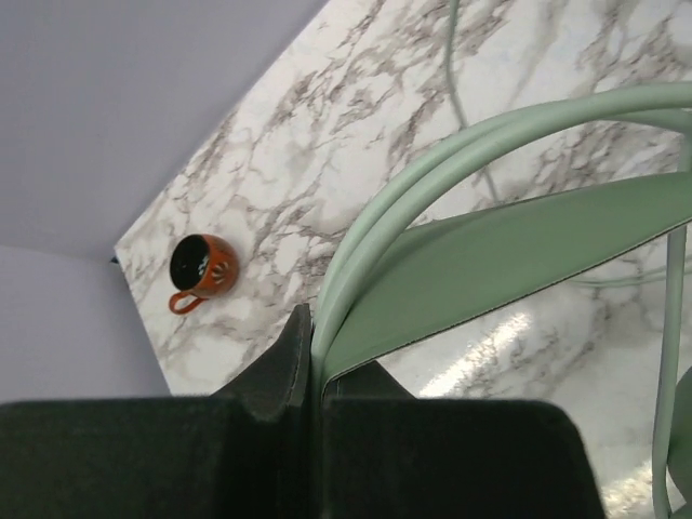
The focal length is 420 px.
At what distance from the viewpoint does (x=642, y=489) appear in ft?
1.09

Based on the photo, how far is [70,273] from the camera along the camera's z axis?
0.65 metres

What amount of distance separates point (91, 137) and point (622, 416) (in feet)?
2.20

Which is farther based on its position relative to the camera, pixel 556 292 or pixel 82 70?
pixel 82 70

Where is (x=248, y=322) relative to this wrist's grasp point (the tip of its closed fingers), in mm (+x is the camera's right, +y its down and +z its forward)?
(-123, 56, 395)

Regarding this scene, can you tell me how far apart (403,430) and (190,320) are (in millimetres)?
605

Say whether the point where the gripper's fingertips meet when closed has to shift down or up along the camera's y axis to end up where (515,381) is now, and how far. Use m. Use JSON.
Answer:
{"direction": "down", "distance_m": 0.088}

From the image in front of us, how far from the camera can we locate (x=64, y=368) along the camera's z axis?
21.05 inches

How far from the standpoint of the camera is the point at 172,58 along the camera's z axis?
1.743 feet

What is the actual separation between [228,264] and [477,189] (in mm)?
312

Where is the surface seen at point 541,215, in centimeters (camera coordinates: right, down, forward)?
(4.8, -1.2, 10.5)

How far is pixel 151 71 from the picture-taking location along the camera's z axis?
530 millimetres

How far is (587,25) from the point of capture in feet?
1.34

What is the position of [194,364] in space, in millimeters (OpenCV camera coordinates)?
(-211, 137, 575)

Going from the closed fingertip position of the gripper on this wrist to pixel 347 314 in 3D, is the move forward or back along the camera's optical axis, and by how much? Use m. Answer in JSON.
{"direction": "back", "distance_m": 0.043}

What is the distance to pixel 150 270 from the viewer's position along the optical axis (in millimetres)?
650

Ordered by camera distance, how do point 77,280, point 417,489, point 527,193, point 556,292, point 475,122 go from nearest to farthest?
point 417,489 → point 556,292 → point 527,193 → point 475,122 → point 77,280

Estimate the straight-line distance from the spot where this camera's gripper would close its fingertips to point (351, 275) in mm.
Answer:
52

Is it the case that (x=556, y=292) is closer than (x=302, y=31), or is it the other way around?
(x=556, y=292)

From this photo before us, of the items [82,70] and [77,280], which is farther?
[77,280]

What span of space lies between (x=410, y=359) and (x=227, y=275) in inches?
9.99

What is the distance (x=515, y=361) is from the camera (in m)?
0.39

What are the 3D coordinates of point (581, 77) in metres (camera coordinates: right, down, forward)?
(0.224, -0.181, 0.404)

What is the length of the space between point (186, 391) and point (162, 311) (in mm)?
126

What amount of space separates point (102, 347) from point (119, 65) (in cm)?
37.9

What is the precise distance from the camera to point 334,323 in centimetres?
10.4

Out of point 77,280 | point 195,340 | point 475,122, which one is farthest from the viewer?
point 77,280
